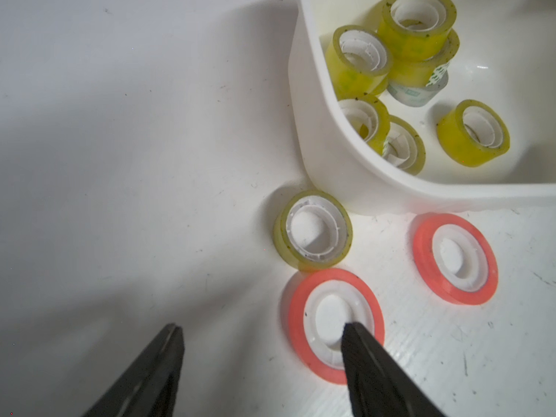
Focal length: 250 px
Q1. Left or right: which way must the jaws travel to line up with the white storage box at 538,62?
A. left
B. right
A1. B. right

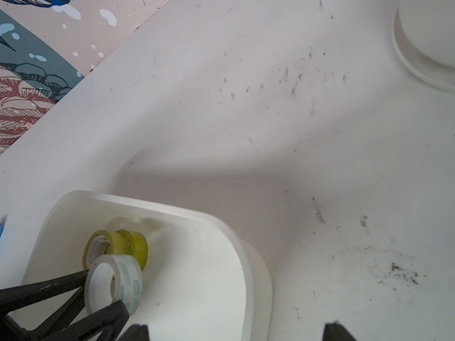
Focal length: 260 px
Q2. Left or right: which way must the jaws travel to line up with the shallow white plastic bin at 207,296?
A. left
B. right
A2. A. left

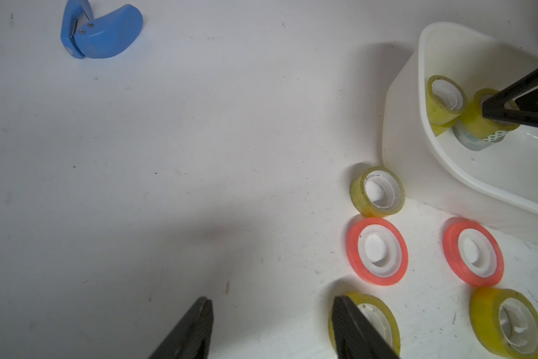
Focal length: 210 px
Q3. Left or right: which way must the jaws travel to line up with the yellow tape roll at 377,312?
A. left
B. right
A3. B. right

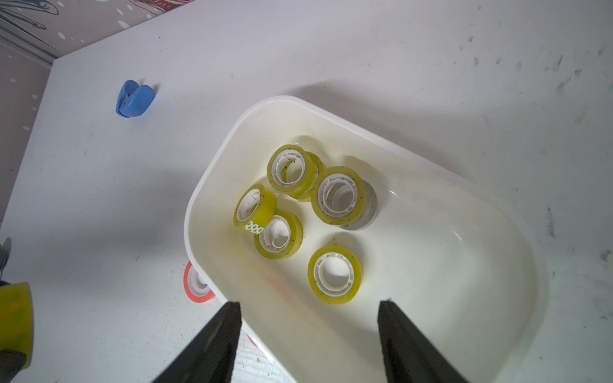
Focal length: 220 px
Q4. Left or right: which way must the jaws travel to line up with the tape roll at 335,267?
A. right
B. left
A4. A. right

